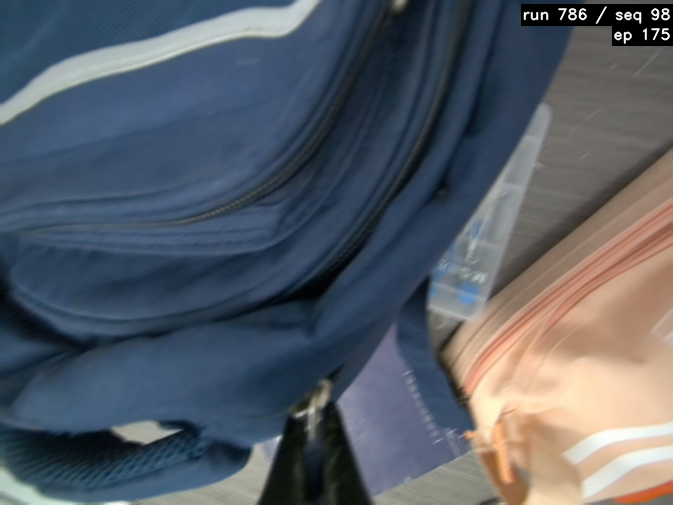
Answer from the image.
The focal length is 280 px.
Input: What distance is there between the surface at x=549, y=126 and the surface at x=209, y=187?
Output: approximately 0.206m
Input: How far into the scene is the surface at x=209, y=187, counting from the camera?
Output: approximately 0.070m
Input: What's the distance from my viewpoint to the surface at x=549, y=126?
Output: approximately 0.184m
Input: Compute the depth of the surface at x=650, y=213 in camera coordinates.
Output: approximately 0.165m
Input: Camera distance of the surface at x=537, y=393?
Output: approximately 0.168m
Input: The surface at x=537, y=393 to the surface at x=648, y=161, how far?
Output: approximately 0.143m
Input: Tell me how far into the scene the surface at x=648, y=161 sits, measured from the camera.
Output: approximately 0.181m
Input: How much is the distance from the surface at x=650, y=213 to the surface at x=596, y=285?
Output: approximately 0.044m
